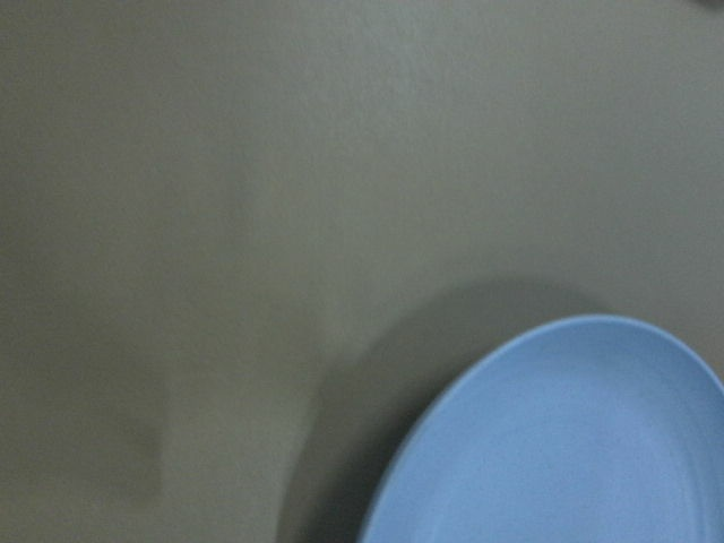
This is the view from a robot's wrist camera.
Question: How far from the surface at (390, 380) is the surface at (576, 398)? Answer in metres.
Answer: Somewhere around 0.090 metres.

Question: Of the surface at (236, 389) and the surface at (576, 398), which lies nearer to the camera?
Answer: It looks like the surface at (236, 389) is nearer.

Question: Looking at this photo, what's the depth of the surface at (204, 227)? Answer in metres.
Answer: It's about 0.175 metres away.

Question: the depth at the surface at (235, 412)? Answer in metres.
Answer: Roughly 0.177 metres.

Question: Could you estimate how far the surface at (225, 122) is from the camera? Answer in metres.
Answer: It's about 0.180 metres away.

